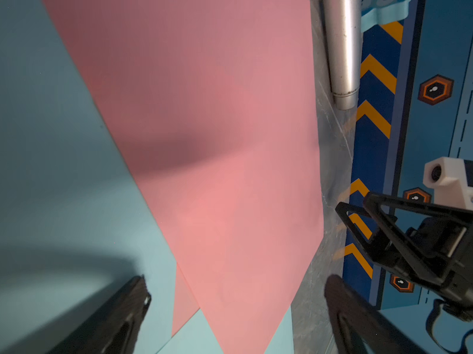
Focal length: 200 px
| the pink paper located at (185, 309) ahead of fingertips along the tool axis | 14 millimetres |
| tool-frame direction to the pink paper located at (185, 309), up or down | down |
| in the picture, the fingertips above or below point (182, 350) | above |
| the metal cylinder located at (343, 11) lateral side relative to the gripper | right |
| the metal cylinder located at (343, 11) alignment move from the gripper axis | right: 104 millimetres, up: 134 millimetres |
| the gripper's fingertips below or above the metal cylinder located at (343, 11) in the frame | below |
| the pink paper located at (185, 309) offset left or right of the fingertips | left: 33 millimetres |
